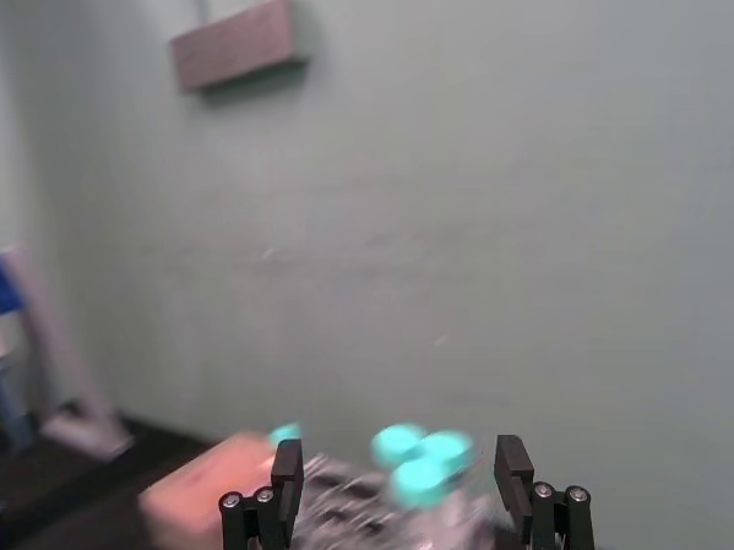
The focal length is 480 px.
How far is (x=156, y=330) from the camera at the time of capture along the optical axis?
1.08 metres

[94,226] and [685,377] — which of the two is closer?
[685,377]

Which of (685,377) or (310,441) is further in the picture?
(310,441)

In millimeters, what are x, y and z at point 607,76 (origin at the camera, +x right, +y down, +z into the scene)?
(268, -222, 537)

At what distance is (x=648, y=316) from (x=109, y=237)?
1.07 m

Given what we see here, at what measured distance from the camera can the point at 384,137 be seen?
2.269ft

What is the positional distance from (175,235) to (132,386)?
46.1 centimetres

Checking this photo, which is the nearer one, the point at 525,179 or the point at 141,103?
the point at 525,179

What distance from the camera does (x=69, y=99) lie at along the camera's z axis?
41.07 inches

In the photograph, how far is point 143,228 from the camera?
1019mm

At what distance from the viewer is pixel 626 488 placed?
630mm

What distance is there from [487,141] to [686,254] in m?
0.27

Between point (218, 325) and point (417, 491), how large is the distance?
755mm

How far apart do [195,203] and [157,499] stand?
0.62 m

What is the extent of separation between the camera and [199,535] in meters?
0.39

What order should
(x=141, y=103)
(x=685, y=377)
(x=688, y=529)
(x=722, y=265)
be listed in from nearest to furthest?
(x=722, y=265) → (x=685, y=377) → (x=688, y=529) → (x=141, y=103)

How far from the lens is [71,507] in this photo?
50.2cm

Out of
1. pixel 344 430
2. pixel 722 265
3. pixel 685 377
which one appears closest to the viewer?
pixel 722 265

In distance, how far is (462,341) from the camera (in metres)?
0.70

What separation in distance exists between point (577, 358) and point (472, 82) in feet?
1.25

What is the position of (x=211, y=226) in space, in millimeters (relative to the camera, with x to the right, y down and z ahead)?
(-295, -93, 913)

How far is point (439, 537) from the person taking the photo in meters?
0.30

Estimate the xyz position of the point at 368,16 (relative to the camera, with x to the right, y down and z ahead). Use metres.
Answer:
(0.002, -0.354, 0.658)
